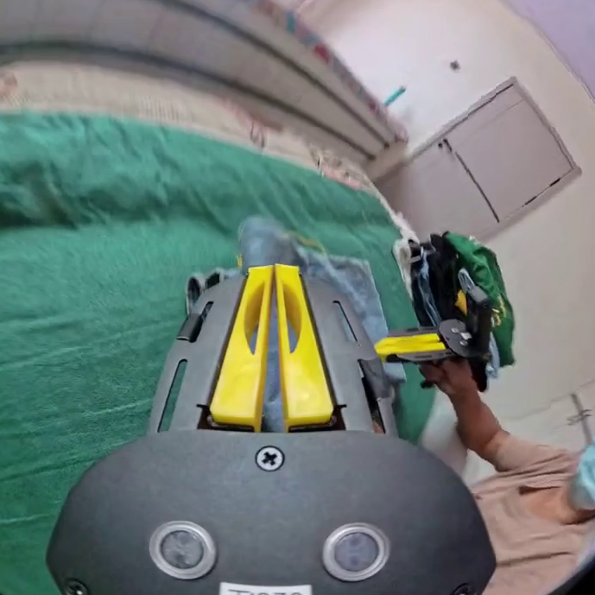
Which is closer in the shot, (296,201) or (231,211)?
(231,211)

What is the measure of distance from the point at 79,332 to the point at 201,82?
1.901 meters

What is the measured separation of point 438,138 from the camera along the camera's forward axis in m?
2.995

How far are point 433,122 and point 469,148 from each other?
71.5 cm

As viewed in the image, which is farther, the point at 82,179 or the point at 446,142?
the point at 446,142

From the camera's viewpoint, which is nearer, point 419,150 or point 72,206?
point 72,206

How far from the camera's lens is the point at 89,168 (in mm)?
344

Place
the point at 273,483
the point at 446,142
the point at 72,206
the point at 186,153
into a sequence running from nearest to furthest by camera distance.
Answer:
the point at 273,483 → the point at 72,206 → the point at 186,153 → the point at 446,142

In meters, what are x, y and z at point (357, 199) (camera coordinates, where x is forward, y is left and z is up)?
(1.304, -0.357, 0.554)

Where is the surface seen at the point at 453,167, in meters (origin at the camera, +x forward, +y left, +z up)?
(3.065, -2.546, 1.969)

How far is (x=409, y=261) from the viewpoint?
4.401 feet

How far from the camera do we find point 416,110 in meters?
2.974

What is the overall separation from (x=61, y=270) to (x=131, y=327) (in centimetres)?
16.3

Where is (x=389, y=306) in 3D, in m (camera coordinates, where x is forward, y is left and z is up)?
(1.012, -0.395, -0.042)

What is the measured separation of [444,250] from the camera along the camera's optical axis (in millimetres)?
1218

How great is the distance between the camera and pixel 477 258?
1025mm

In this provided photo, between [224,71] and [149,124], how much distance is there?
1397 millimetres

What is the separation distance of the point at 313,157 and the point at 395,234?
30.64 inches

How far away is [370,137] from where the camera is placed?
3109mm

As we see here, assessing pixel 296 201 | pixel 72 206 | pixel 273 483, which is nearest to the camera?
pixel 273 483

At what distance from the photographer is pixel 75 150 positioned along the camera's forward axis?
0.317 meters

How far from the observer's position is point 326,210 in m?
0.991

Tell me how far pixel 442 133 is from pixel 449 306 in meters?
3.508
